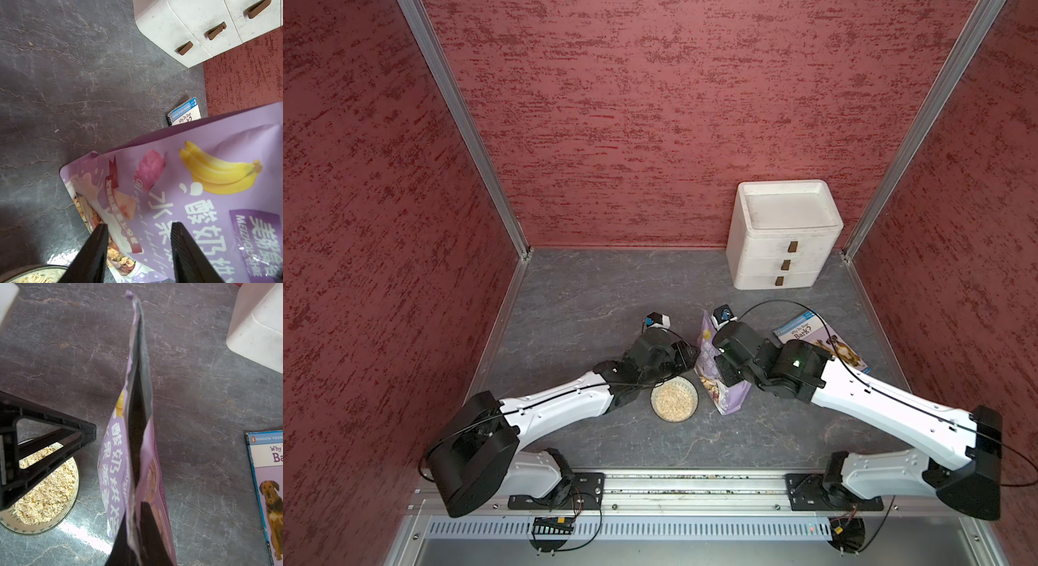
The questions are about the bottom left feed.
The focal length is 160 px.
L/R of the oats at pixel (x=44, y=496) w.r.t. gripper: left
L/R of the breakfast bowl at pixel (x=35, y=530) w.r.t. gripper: left
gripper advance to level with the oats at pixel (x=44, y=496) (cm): 9
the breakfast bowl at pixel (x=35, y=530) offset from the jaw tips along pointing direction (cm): 6
